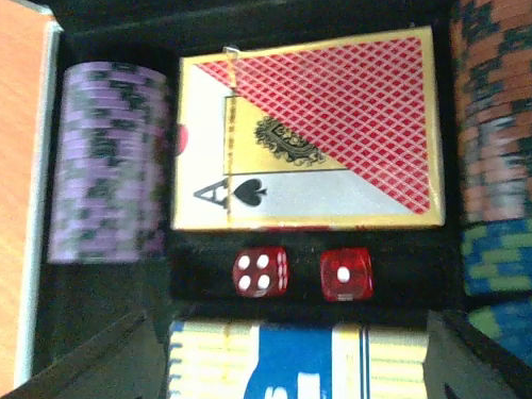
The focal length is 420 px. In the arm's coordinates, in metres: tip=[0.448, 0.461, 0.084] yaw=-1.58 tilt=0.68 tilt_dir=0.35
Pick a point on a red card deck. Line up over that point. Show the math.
Red card deck: pixel (308, 133)
Where the gripper would land: (328, 312)
Offset right in the picture ~ -0.005 m
Offset up in the picture ~ 0.059 m
Picture right, in the arm's axes = (cos(yaw), sin(yaw)) = (cos(-1.58), sin(-1.58)) = (-0.009, -1.000)
Picture up, in the arm's axes = (-sin(yaw), cos(yaw)) = (1.000, -0.009)
Move = offset right * picture right + offset up * picture up = -0.005 * (-0.009, -1.000) + 0.059 * (1.000, -0.009) = (0.059, 0.004) m
Goal = tip + move = (0.448, 0.461) + (0.059, 0.004) = (0.507, 0.465) m
Distance to move = sqrt(0.059**2 + 0.004**2) = 0.059 m
Already lined up (within 0.02 m)? 0.059 >= 0.02, so no
